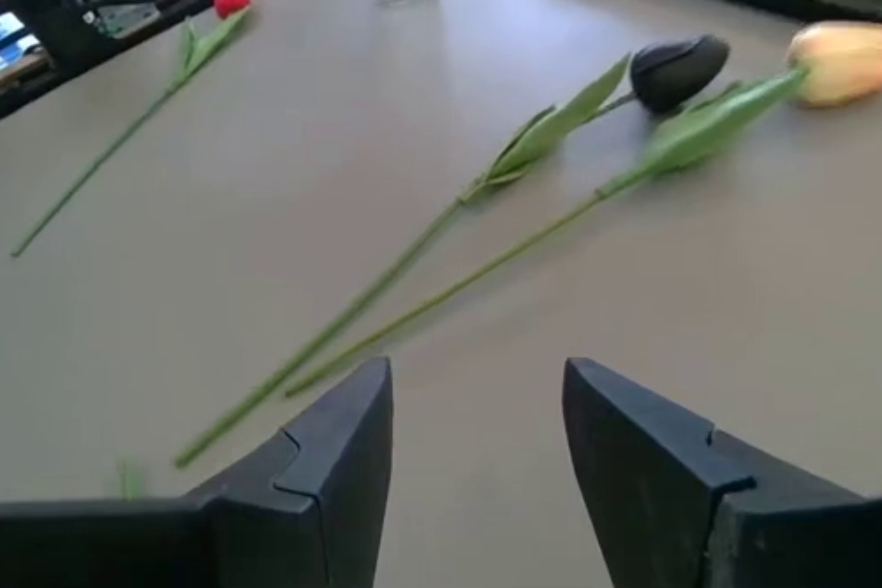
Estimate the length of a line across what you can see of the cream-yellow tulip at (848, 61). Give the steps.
Physical size ≈ 3.6 cm
Edges: (836, 21), (858, 95)
Size in pixels = √((858 - 836)² + (95 - 21)²) = 77 px
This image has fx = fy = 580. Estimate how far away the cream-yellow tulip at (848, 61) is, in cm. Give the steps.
Distance = focal length × physical size / size in pixels = 580 × 3.6 / 77 = 27.1 cm
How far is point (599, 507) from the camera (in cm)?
8.9
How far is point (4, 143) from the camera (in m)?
0.506
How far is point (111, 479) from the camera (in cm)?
24.6
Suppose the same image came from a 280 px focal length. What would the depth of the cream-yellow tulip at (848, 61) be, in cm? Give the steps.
Distance = focal length × physical size / size in pixels = 280 × 3.6 / 77 = 13.1 cm
